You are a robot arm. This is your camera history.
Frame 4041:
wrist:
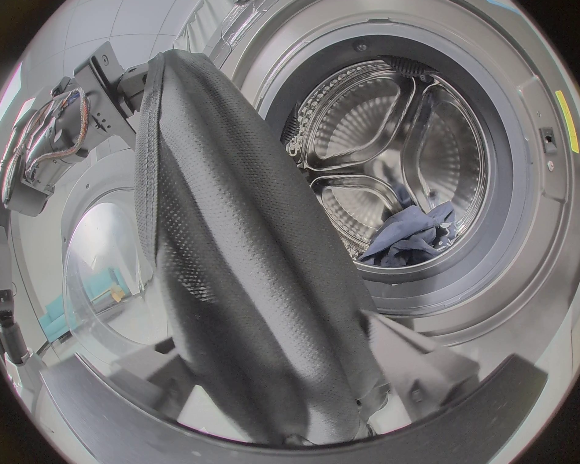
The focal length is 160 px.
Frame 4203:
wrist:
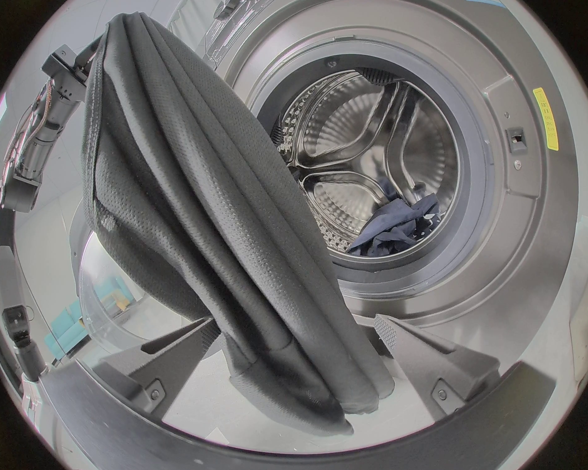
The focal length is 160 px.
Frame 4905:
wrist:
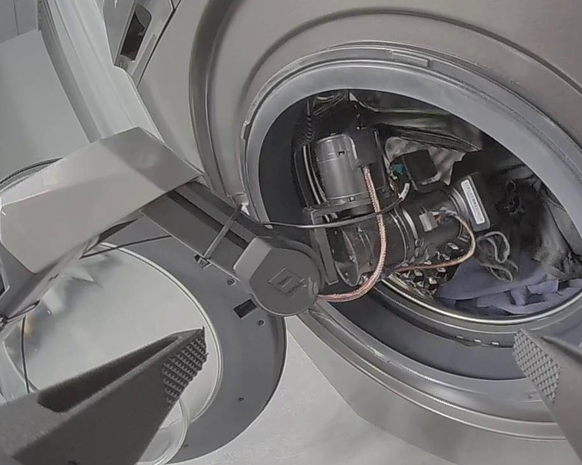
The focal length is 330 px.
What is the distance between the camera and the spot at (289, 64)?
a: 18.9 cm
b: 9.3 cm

a

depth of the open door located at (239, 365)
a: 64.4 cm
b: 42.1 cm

b

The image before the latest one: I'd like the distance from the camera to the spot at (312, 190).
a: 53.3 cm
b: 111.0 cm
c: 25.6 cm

a

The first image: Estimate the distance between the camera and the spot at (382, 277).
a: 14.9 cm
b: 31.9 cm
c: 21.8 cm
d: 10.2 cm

c

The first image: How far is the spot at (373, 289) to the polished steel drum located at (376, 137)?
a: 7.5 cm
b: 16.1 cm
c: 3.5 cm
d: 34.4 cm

d

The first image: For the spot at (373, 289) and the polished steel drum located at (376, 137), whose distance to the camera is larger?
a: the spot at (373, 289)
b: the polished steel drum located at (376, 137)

b

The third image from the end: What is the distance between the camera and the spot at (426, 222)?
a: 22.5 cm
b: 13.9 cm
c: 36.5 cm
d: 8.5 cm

a

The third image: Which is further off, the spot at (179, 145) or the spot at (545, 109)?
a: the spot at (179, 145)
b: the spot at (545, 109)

a

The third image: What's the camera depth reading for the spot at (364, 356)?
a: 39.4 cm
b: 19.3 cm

a

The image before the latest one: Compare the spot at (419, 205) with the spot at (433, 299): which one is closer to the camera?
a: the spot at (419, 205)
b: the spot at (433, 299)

b

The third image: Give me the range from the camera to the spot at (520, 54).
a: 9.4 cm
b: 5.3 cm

a

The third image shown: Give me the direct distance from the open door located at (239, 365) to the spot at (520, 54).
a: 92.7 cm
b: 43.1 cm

b

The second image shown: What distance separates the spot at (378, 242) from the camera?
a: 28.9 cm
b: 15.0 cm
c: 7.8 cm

a

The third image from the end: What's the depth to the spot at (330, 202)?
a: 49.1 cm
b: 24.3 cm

a

